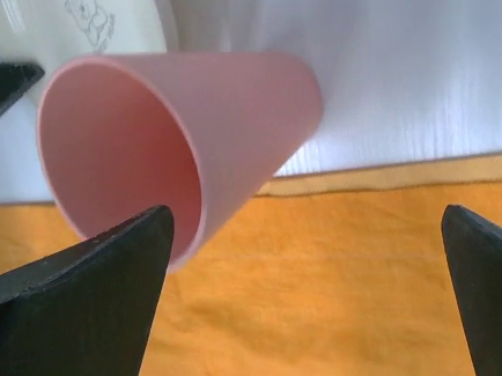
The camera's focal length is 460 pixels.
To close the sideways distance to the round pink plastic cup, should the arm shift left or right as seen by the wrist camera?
left
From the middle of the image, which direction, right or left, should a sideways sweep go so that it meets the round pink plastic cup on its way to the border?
left
